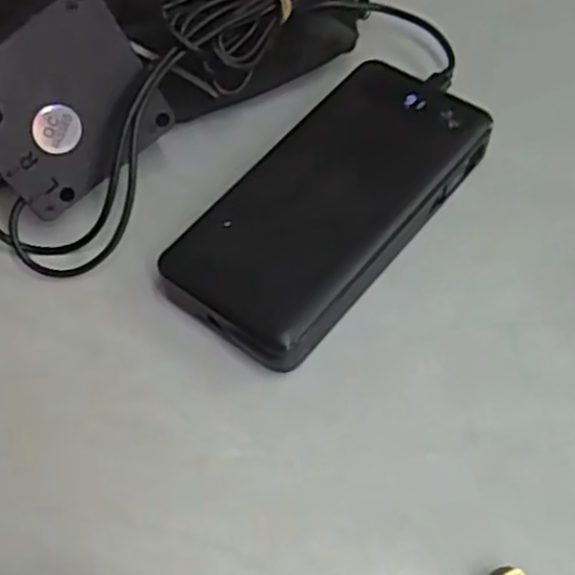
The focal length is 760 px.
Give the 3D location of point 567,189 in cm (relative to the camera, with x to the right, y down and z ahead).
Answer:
(13.1, -4.5, 37.2)

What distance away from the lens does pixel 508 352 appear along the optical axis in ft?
1.050

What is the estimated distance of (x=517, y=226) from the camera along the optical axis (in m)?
0.358

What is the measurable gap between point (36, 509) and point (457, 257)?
208 mm

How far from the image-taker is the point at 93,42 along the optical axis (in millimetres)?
316

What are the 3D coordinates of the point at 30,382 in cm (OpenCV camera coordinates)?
(-10.8, 4.0, 31.4)

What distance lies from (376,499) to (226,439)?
0.063 m

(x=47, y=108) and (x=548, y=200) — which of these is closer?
(x=47, y=108)

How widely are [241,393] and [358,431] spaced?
1.98 inches

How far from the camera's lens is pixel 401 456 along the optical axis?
11.52 inches

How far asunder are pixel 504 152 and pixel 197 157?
0.490 ft

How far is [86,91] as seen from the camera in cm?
32.2

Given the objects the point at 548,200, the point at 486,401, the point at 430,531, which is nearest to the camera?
the point at 430,531

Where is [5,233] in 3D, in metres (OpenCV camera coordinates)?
(-0.128, -0.024, 0.343)

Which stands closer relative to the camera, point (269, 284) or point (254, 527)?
point (254, 527)

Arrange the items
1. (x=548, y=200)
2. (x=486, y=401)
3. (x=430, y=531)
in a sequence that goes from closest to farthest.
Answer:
1. (x=430, y=531)
2. (x=486, y=401)
3. (x=548, y=200)

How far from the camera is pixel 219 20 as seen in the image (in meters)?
0.360

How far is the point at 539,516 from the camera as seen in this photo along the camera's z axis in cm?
28.0

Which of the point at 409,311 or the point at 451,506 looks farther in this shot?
the point at 409,311

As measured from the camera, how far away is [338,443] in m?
0.297

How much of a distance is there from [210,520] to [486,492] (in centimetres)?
10.4

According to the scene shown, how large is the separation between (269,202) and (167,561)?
154 millimetres

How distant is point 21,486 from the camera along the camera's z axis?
28.8 cm
